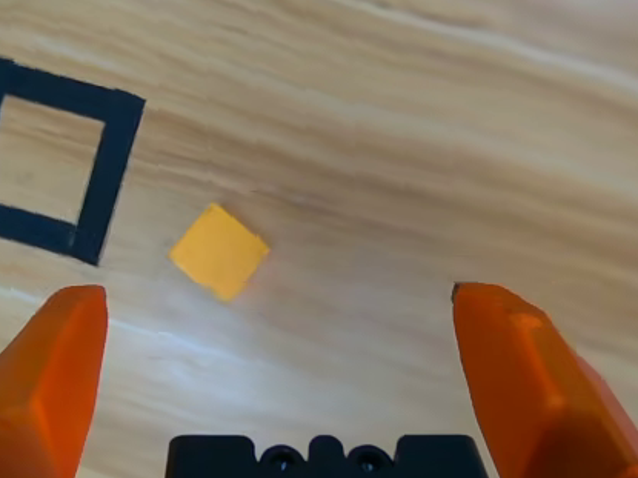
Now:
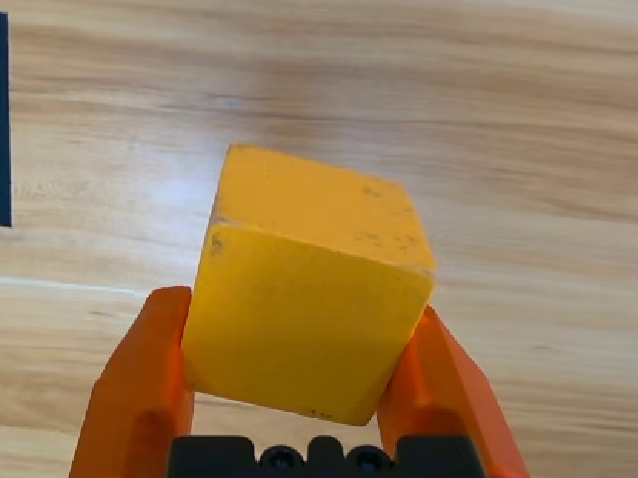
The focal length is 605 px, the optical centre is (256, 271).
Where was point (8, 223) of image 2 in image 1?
[95, 263]
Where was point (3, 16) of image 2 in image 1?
[142, 101]
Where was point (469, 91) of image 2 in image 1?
[497, 225]
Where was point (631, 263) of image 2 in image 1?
[622, 396]
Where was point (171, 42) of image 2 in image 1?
[268, 144]
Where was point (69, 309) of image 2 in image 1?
[127, 349]
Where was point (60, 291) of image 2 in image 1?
[123, 331]
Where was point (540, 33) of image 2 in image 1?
[556, 191]
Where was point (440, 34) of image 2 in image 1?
[479, 178]
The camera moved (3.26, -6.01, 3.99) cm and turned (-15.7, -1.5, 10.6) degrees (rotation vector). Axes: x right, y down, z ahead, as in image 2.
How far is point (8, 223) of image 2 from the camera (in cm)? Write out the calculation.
In image 1: (95, 263)
Lens distortion: small
Corrected for the turn = (95, 263) rotated by (15.7, 1.5, -10.6) degrees = (92, 124)
Disparity in y = 124 - 223 = -99 px
Pixels from centre = 124 - 271 = -147 px
Depth = (focal length * move down - pixels from centre * move ahead) / disparity = (605 * (-6.01) - (-147) * 3.99) / (-99) = (-3636.05 - (-586.53)) / (-99) = -3049.52 / (-99) = 30.8 cm
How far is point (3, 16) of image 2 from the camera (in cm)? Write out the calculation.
In image 1: (142, 101)
Lens distortion: small
Corrected for the turn = (142, 101) rotated by (15.7, 1.5, -10.6) degrees = (96, -69)
Disparity in x = 96 - 3 = 93 px
Pixels from centre = 96 - 256 = -160 px
Depth = (focal length * move right - pixels from centre * move ahead) / disparity = (605 * 3.26 - (-160) * 3.99) / 93 = (1972.3 - (-638.4)) / 93 = 2610.7 / 93 = 28.1 cm
